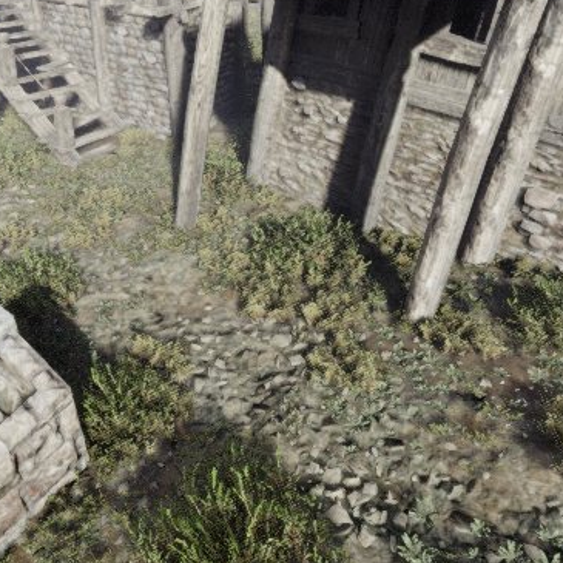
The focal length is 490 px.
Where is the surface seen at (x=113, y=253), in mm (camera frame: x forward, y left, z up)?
(9047, 3145, 569)

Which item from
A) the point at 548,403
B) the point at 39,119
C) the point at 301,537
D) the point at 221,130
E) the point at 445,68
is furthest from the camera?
the point at 221,130

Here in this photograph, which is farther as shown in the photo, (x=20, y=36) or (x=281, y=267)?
(x=20, y=36)

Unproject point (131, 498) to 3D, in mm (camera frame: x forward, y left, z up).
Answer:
(5343, 1532, -2128)

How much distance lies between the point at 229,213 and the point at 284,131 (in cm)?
207

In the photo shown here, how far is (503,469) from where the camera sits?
534 centimetres

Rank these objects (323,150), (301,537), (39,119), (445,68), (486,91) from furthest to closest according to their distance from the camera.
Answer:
1. (39,119)
2. (323,150)
3. (445,68)
4. (486,91)
5. (301,537)

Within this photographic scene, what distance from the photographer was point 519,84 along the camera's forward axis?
22.9ft

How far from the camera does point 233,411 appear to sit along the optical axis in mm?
6223

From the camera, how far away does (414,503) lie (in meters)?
5.20

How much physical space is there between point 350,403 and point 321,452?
74 cm

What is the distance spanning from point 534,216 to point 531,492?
4285mm

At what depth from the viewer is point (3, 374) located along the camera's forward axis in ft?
16.7

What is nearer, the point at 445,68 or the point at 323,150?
the point at 445,68

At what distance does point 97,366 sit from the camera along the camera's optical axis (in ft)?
23.1

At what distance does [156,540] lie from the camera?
4980 mm

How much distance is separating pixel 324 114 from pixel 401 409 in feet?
18.6

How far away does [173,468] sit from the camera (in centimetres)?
562

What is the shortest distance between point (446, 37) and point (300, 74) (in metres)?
2.89

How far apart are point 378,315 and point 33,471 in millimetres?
4759

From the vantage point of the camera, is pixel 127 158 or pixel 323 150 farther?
pixel 127 158

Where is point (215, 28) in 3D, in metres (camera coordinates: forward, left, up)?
(7.41, 1.08, 4.13)

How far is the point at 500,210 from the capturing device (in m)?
7.83
